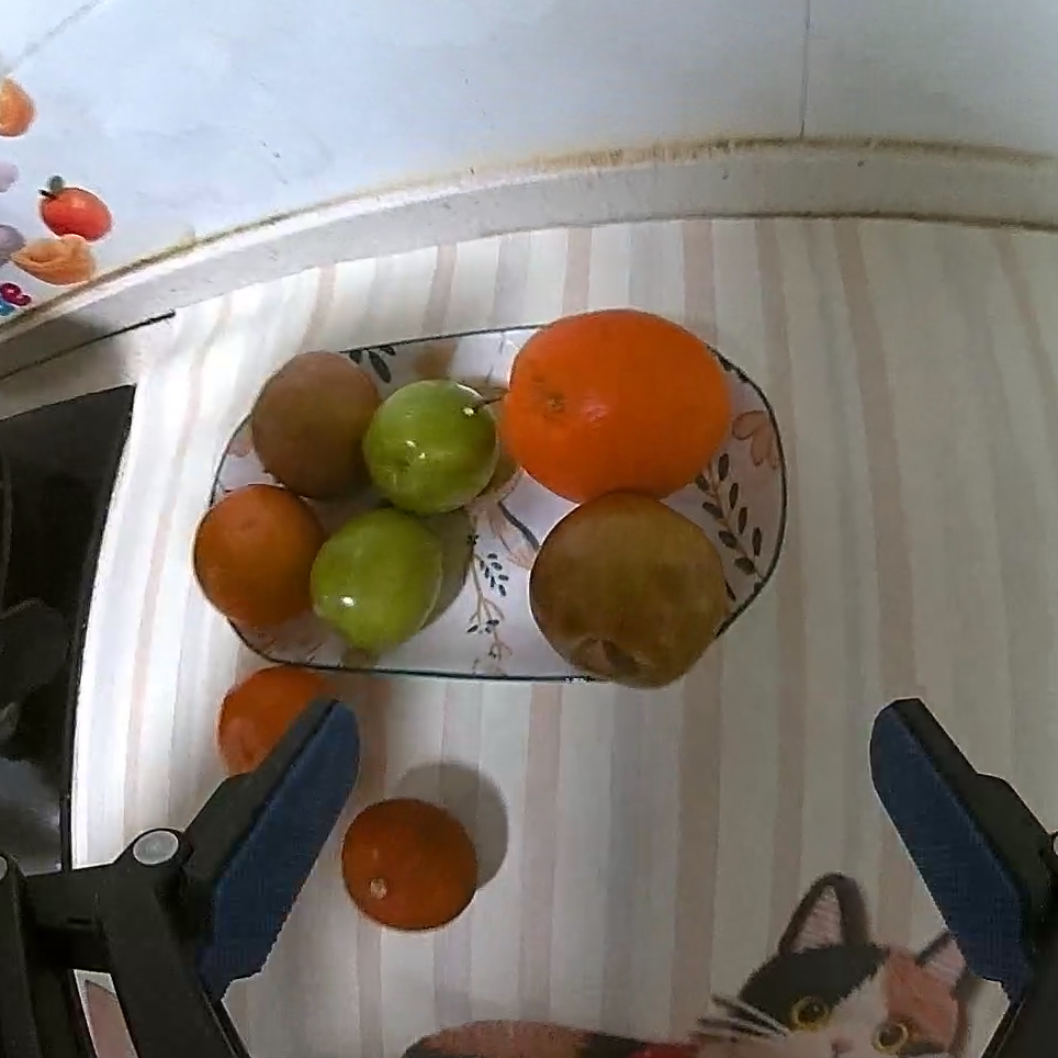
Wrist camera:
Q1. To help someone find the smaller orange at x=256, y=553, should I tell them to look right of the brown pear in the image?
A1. No

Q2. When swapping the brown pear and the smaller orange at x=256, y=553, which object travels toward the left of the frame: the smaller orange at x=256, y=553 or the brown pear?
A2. The brown pear

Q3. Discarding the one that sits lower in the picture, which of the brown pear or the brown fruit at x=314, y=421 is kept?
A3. The brown fruit

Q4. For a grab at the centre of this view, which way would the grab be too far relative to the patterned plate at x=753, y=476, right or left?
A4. Left

